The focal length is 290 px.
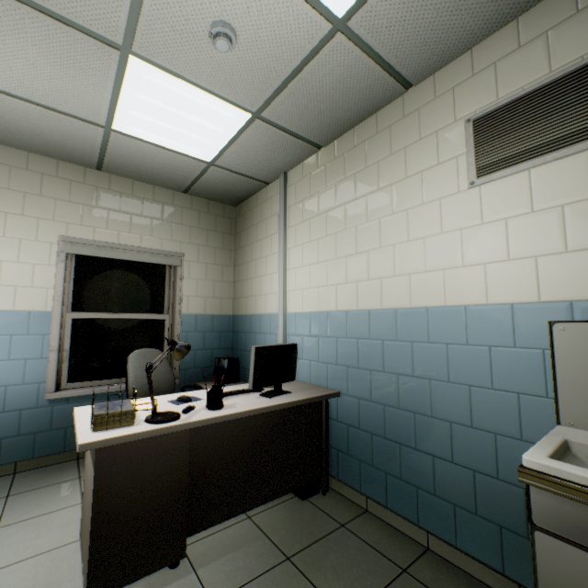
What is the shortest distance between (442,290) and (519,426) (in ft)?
2.87

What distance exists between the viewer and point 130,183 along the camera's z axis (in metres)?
3.75

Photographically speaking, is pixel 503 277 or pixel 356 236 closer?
pixel 503 277

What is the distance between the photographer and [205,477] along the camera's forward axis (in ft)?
6.40

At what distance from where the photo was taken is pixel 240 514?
208 centimetres

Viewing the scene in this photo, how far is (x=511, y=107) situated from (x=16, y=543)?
4.22 meters

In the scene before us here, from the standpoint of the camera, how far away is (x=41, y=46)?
1.93 metres

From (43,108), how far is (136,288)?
79.6 inches

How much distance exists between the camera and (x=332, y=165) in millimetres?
2936

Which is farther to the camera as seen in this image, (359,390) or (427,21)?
(359,390)

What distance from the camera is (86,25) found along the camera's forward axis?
180 centimetres

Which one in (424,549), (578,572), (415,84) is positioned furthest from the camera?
(415,84)

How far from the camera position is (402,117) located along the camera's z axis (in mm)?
2326

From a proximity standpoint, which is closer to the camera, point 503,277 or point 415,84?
point 503,277

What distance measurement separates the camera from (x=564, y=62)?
1.56 m

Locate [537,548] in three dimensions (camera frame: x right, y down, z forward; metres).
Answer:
(0.90, 0.94, 1.09)

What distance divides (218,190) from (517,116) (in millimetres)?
3326

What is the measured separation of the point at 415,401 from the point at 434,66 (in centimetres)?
237

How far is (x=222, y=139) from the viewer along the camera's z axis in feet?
9.53

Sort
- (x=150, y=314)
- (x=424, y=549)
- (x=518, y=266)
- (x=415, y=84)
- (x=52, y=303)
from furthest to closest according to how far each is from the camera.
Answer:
(x=150, y=314)
(x=52, y=303)
(x=415, y=84)
(x=424, y=549)
(x=518, y=266)

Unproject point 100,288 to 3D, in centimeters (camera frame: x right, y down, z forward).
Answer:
(-238, -7, 362)

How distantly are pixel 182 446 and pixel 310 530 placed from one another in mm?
1139

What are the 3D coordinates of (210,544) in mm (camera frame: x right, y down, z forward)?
(-560, 1686, 1979)
